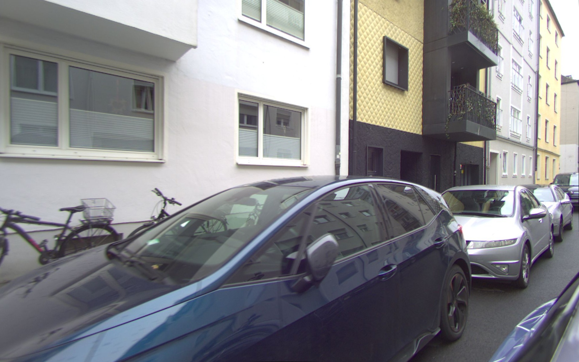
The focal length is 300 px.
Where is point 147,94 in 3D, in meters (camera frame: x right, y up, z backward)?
(-2.48, 1.43, -5.38)

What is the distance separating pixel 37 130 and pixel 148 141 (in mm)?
1405

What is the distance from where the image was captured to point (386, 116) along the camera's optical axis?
9.32 meters

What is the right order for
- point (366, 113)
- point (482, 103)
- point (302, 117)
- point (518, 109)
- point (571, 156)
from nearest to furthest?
point (302, 117), point (366, 113), point (482, 103), point (518, 109), point (571, 156)

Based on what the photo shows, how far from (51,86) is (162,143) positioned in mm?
3521

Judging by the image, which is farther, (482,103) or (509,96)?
(509,96)

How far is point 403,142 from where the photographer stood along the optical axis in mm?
10032

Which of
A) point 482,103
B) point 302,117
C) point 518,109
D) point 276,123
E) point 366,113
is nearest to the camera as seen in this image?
point 302,117

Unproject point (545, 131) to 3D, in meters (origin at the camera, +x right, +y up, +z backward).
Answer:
(22.41, 3.80, -25.80)

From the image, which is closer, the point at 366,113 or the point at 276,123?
the point at 366,113

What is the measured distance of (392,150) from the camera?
958 centimetres

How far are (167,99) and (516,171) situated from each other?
2245 centimetres

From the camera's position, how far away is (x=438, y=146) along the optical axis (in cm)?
1183

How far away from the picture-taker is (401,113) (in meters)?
9.96

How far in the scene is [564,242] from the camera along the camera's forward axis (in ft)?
23.7

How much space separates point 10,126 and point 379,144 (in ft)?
26.9

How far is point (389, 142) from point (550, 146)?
2783 centimetres

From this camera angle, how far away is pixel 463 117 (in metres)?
9.99

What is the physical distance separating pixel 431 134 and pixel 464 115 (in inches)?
54.3

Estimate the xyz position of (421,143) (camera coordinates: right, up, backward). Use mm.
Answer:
(4932, 1204, -10855)

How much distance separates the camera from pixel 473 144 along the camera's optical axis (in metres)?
14.2

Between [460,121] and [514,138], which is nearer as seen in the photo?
[460,121]

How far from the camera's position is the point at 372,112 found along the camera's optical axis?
8864 millimetres
